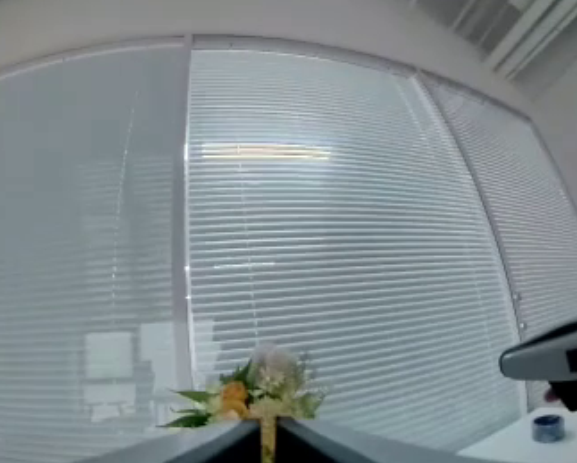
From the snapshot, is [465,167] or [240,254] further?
[465,167]

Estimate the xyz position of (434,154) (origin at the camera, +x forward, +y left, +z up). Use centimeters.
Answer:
(100.2, -56.2, 31.1)

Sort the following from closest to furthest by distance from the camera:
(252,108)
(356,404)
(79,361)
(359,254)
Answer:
(79,361), (356,404), (359,254), (252,108)

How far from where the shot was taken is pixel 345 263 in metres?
0.708

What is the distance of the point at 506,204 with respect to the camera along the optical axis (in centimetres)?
101.3

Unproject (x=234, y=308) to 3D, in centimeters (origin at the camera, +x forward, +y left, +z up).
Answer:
(58.9, 12.3, -17.4)

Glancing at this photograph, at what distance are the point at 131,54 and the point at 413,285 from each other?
4.128ft

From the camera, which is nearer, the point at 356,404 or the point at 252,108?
the point at 356,404

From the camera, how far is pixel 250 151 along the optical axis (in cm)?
78.8

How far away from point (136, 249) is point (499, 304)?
1.137m

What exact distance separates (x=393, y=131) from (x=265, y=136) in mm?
494

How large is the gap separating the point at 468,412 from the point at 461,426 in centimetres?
5.0

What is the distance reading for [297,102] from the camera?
92.5 cm

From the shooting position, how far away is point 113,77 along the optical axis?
0.806m

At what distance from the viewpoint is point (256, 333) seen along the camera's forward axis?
57.7cm

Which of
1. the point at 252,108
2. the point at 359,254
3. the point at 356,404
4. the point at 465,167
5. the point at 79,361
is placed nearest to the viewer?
the point at 79,361

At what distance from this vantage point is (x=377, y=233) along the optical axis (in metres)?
0.774

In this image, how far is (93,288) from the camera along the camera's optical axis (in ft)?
1.712

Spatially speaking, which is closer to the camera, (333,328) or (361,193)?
(333,328)

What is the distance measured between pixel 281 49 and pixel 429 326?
1154 millimetres

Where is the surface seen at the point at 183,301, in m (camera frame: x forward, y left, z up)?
(0.566, 0.239, -0.153)

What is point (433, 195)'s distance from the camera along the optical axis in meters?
0.903

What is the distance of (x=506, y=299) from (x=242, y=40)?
4.535ft
